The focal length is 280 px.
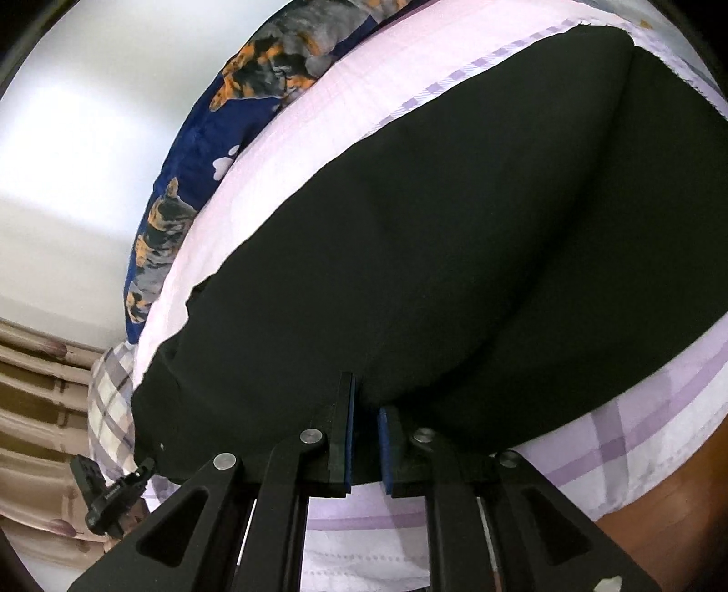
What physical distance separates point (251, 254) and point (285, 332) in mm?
75

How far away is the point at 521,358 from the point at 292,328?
0.423 ft

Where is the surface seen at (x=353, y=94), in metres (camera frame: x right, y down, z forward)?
(-0.009, -0.233, 0.241)

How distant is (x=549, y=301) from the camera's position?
95 mm

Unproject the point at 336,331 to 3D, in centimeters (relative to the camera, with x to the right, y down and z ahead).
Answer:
(-1.4, 1.2, 15.3)

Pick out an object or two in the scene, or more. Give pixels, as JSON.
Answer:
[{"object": "pants", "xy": [455, 250]}]

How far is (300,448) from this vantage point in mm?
74

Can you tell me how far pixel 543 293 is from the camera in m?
0.10

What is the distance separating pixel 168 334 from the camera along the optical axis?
42.2cm

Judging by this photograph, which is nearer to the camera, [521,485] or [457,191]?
[521,485]

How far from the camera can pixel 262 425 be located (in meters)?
0.17

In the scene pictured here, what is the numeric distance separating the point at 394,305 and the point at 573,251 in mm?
87

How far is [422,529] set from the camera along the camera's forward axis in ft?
0.34

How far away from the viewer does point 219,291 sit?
218 millimetres

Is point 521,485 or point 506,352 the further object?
point 506,352

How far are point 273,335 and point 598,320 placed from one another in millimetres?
179

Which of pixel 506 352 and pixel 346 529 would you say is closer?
pixel 506 352

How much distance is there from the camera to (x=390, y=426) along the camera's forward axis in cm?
8.8
